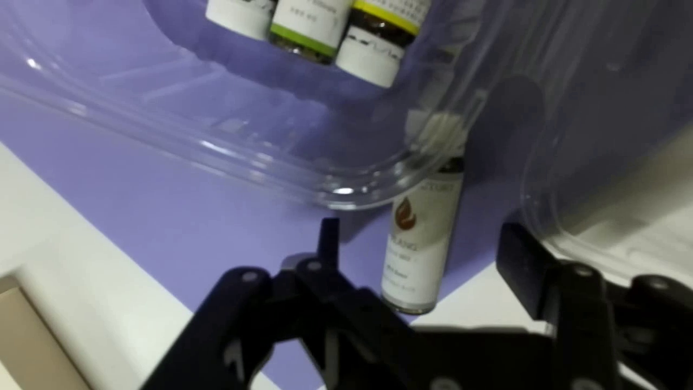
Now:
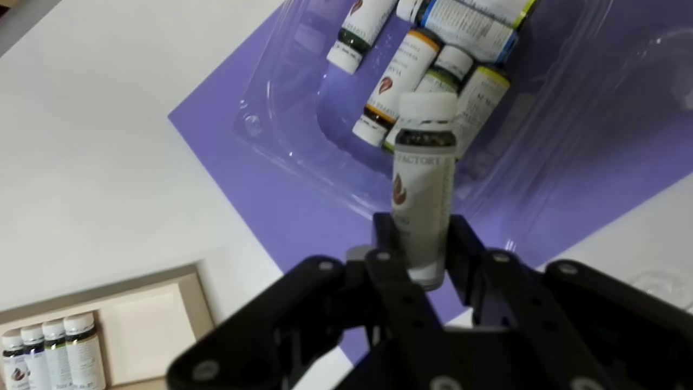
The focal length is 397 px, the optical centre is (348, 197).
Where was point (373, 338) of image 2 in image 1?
on the gripper
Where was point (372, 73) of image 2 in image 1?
out of view
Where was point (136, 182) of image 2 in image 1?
out of view
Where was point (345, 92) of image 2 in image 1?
out of view
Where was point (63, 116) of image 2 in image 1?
out of view
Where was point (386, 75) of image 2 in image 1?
out of view
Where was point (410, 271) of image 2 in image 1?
on the gripper
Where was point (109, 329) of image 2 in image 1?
out of view
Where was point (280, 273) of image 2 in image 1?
[145, 275]
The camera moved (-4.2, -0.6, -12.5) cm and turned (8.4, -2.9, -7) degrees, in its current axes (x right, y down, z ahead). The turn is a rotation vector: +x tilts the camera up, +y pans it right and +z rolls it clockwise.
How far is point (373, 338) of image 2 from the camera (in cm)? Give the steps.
Same point in image 1: it moves with the camera, so can't triangulate
Estimated depth ≈ 11.2 cm
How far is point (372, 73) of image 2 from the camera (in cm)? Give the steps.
Same point in image 1: out of view, so can't triangulate
Estimated depth ≈ 28.5 cm
